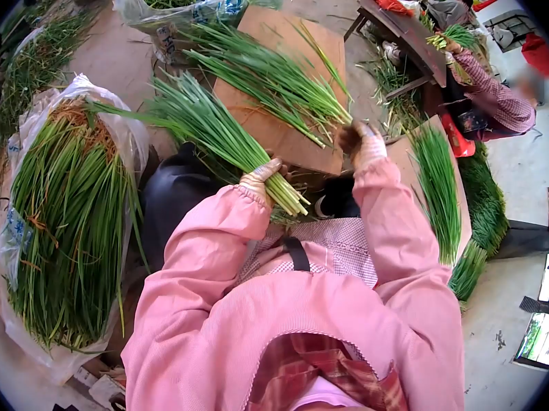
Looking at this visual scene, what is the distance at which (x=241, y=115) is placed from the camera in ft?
1.438

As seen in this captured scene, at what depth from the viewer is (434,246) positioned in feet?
0.903

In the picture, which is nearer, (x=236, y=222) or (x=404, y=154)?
(x=236, y=222)

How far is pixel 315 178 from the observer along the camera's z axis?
0.878 meters

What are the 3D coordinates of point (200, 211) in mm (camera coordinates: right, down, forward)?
(-117, 9, 321)

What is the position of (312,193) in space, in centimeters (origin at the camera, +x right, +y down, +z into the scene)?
(16.4, -5.2, 89.3)

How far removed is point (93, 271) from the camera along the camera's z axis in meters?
0.287

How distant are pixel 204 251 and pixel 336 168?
0.368 m

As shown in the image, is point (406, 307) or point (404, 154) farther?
point (404, 154)

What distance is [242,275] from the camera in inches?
14.91

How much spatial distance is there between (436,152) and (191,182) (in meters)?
0.732

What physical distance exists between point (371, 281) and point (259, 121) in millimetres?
457

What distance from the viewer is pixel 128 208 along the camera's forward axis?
324mm

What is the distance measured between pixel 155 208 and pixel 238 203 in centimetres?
14.1

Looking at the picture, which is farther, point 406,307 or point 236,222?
point 236,222

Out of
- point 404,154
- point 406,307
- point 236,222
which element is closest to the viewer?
point 406,307

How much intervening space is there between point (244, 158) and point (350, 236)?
0.299 m

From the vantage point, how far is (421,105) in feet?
3.599

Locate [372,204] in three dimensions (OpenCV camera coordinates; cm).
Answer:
(17.1, -0.2, 34.1)

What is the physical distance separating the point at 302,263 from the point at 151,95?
90.1 cm

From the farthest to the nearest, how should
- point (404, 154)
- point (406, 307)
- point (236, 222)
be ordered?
point (404, 154)
point (236, 222)
point (406, 307)

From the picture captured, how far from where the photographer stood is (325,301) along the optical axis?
0.239 m

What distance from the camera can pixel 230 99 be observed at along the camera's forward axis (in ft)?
1.430
